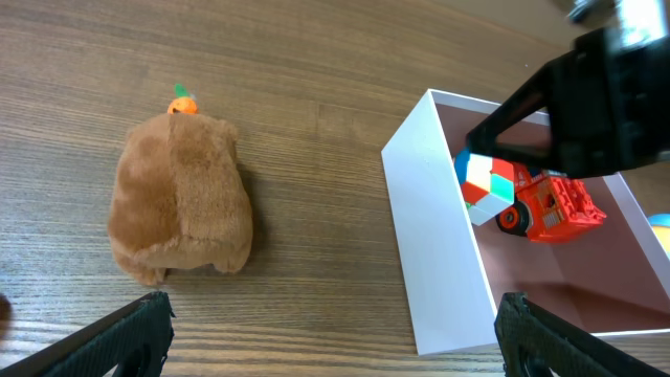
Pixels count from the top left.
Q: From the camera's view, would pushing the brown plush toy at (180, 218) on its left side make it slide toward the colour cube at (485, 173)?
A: Yes.
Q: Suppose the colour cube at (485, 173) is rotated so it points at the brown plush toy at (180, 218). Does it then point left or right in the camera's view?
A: Left.
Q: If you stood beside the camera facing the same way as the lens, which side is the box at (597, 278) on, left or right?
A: Right.
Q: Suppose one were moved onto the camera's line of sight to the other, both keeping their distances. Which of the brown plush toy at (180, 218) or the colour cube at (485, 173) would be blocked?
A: The colour cube.
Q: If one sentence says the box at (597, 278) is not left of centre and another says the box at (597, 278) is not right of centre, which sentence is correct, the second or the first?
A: The first.
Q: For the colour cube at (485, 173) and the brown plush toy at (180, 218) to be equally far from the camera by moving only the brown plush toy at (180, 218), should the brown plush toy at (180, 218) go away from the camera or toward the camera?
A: Away from the camera.
